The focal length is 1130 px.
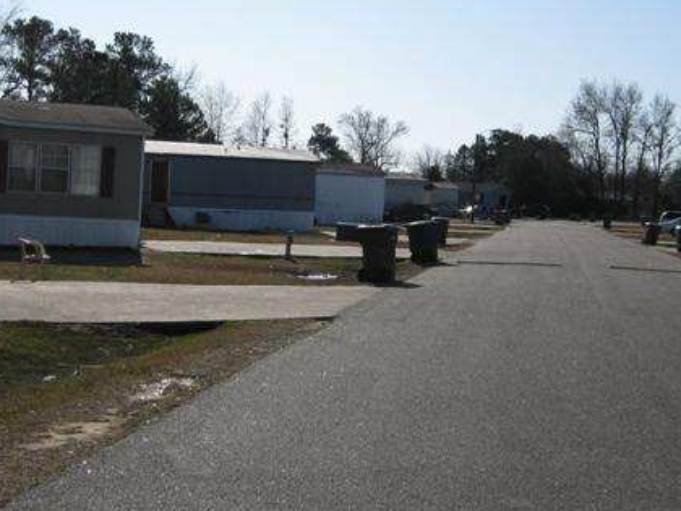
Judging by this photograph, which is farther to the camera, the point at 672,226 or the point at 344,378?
the point at 672,226

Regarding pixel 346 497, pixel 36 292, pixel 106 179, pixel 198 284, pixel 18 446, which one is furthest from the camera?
pixel 106 179

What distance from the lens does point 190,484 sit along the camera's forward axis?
268 inches

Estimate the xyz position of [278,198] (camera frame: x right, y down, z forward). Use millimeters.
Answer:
(-2631, -2392, 47426)

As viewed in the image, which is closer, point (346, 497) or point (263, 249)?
point (346, 497)

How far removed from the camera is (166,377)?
11.1 metres

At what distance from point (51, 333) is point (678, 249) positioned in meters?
36.4

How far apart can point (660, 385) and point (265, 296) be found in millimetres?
9720

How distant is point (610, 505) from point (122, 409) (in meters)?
4.44

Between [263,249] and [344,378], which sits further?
[263,249]

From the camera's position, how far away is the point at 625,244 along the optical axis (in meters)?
53.3

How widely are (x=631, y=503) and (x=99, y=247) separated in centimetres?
2390

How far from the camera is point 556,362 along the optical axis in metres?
12.2

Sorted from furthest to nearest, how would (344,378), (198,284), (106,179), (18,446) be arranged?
1. (106,179)
2. (198,284)
3. (344,378)
4. (18,446)

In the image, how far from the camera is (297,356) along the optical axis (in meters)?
12.5

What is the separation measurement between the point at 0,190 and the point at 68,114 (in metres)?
2.83

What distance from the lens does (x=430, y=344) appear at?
1349 cm

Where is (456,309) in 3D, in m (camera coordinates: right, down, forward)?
(1.86, 0.86, 18.13)

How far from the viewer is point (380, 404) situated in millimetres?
9525

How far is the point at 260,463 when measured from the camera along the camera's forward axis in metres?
7.39

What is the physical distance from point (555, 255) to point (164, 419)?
1194 inches

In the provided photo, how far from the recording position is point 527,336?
14.6 meters

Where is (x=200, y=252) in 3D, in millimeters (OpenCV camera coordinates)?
(-3862, -91, 31049)
